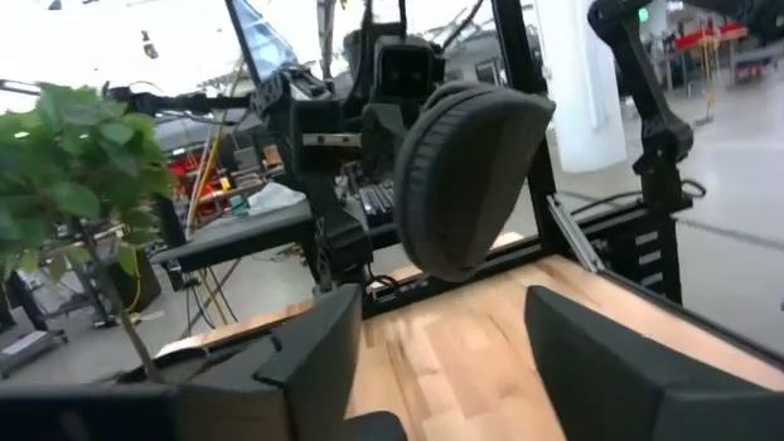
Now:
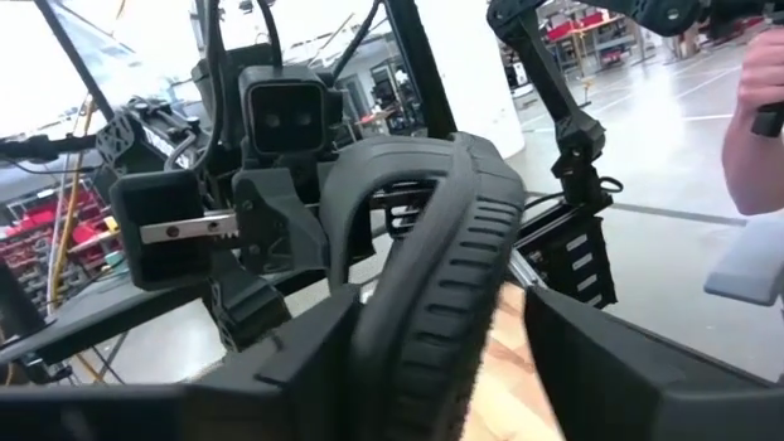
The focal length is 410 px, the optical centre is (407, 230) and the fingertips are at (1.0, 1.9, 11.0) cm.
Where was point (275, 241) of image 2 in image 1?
[383, 155]
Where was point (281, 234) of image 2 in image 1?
[387, 152]
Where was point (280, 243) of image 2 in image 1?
[386, 156]
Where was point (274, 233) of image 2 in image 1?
[383, 151]
